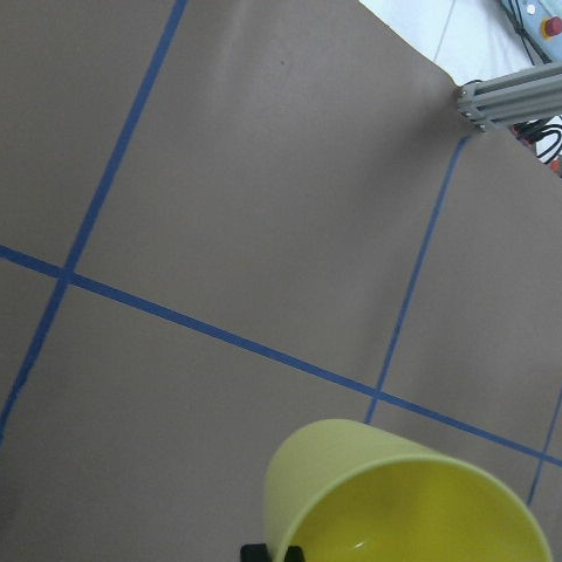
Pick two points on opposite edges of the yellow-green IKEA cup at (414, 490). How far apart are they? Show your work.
Real size: about 9.7 cm
Opposite edges: (265, 490), (509, 490)
Size in the image = 509 - 265 = 244 px
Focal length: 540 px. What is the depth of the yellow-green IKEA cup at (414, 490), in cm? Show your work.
Distance from the camera = focal length * real size / size in the image = 540 * 9.7 / 244 = 21.5 cm
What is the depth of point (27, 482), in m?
0.464
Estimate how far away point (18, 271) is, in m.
0.448
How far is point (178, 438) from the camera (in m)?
0.531
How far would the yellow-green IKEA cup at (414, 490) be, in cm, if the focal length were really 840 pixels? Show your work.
Distance from the camera = focal length * real size / size in the image = 840 * 9.7 / 244 = 33.4 cm
